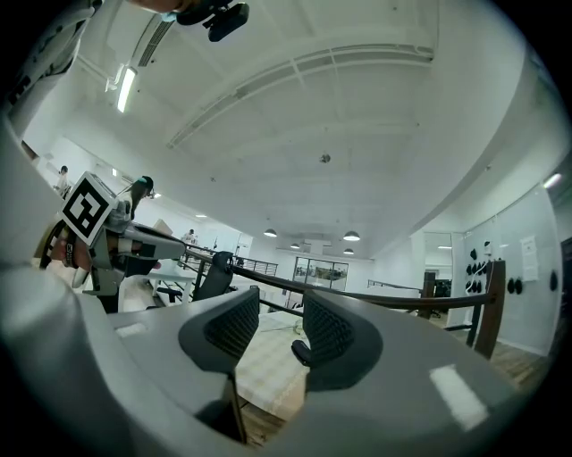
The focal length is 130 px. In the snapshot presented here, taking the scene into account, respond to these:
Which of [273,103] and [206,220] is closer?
[273,103]

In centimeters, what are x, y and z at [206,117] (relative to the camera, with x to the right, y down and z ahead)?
(-156.1, -216.1, 205.5)

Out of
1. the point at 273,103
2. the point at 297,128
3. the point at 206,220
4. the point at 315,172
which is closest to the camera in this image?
the point at 273,103

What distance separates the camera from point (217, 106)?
1.86 meters

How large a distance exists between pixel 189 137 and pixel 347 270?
7672 millimetres

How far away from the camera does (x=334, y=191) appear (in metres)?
3.68

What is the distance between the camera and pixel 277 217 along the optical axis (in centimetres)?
575.4

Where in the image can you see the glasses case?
(298, 353)

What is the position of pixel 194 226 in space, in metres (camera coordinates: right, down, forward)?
(-3.592, 0.066, 4.848)

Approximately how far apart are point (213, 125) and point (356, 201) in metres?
4.28

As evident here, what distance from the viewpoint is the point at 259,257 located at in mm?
6480

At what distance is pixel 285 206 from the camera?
4.90m

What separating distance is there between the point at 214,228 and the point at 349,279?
6.45 metres

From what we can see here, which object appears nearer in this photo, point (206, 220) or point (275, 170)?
point (275, 170)

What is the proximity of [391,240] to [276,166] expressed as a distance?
3.73m

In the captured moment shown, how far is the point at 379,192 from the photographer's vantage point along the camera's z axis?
3.21m

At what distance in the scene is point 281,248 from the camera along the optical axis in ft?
22.31

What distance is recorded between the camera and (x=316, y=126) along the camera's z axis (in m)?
2.19
